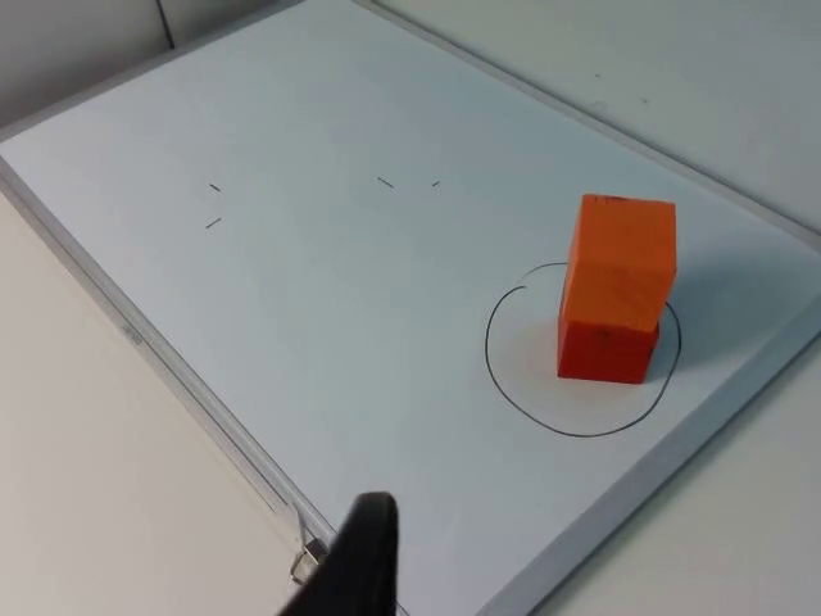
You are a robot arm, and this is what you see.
Does a 2 cm opening suffice to grasp the orange cube near [622, 257] across its width?
Answer: Nope.
what is distance of the orange cube near [622, 257] to the camera
Answer in centimetres.
Answer: ~40.4 cm.
Please give distance of the orange cube near [622, 257] from the red cube near [606, 350]. Answer in centimetres.
Answer: ~7.0 cm.
What does the orange cube near [622, 257] measure lengthwise in centimetres?
Answer: ~11.3 cm.
How far is the red cube near [606, 350] from where the picture was taken in centimetres?
Answer: ~45.3 cm.
